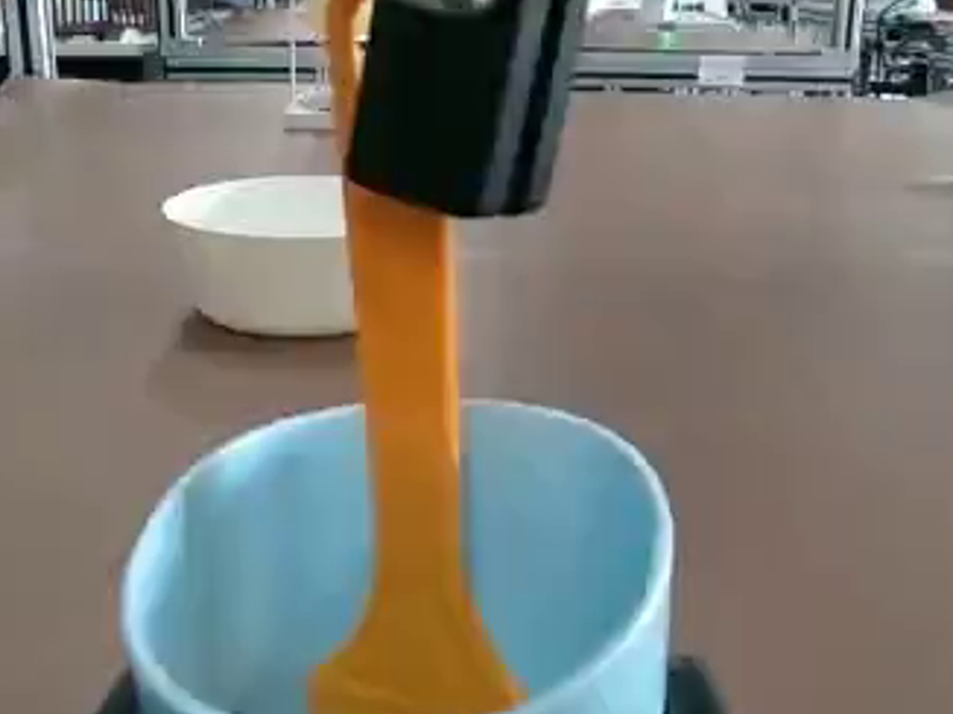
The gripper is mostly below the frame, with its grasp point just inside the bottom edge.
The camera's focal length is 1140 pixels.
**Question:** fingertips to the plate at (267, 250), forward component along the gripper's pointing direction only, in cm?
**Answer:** Close to 29.2 centimetres.

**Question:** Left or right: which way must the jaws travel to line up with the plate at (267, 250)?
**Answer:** Looks like left.

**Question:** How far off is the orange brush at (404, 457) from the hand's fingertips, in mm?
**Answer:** roughly 36 millimetres

